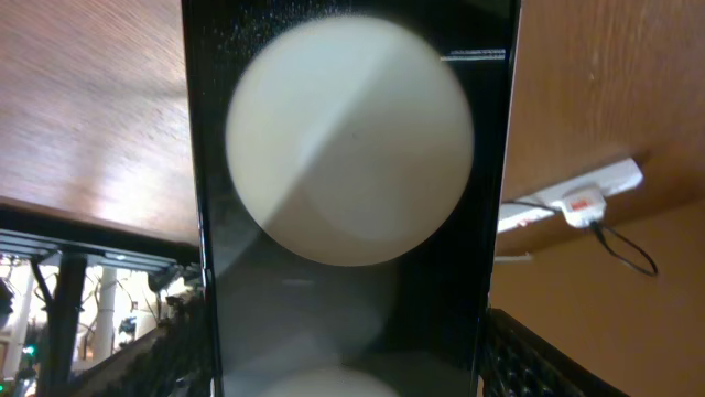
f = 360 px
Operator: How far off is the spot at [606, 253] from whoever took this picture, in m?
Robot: 0.802 meters
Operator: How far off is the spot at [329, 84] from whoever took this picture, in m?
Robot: 0.079 meters
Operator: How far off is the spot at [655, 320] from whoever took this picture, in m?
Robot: 0.719 meters
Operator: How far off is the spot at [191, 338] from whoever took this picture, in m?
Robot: 0.081 meters
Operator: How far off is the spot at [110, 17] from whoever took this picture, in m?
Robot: 0.189 meters
